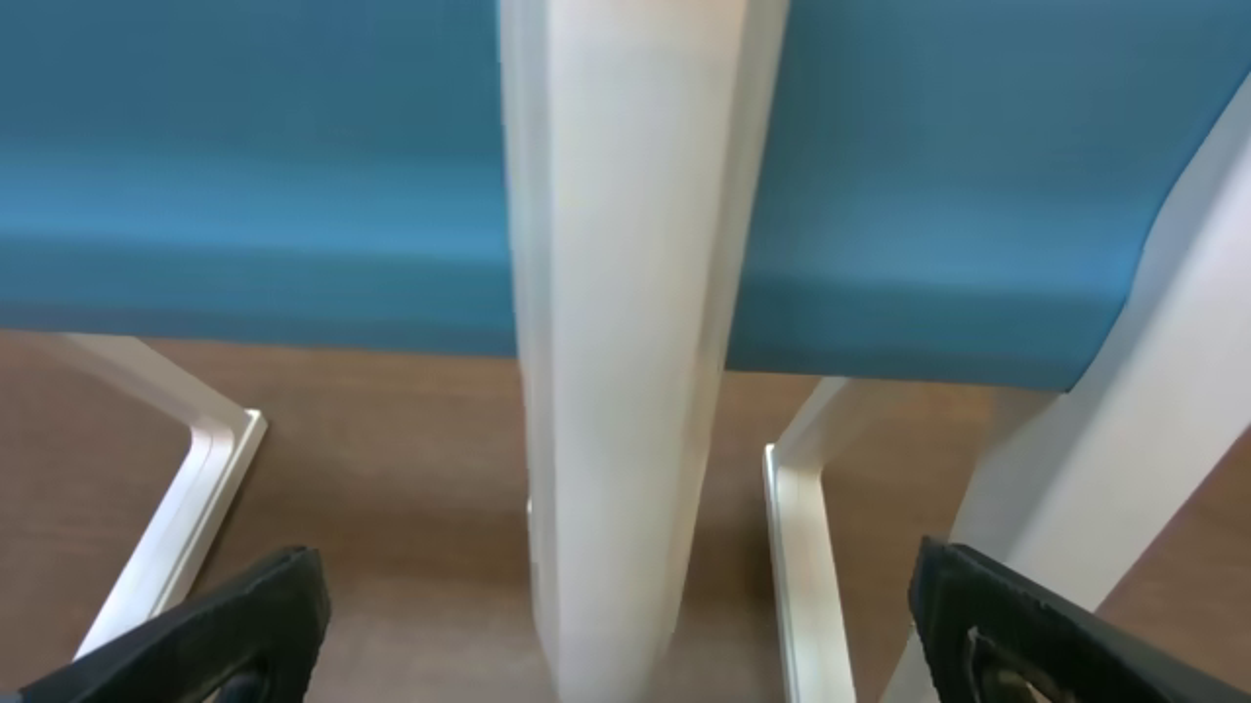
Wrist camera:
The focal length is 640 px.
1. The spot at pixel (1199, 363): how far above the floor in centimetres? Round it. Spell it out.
twenty-three centimetres
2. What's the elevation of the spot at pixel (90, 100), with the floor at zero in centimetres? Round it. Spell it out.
twenty-five centimetres
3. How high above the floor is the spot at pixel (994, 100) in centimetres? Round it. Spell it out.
twenty-six centimetres
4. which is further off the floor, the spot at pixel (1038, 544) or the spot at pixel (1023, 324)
the spot at pixel (1023, 324)
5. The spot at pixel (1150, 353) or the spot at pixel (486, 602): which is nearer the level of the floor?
the spot at pixel (486, 602)
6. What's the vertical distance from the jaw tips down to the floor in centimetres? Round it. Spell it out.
twenty centimetres
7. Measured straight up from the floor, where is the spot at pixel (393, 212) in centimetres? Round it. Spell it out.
twenty-four centimetres
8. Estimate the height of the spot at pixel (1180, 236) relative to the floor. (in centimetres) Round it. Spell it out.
twenty-four centimetres
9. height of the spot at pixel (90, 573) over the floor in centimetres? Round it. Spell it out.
zero centimetres
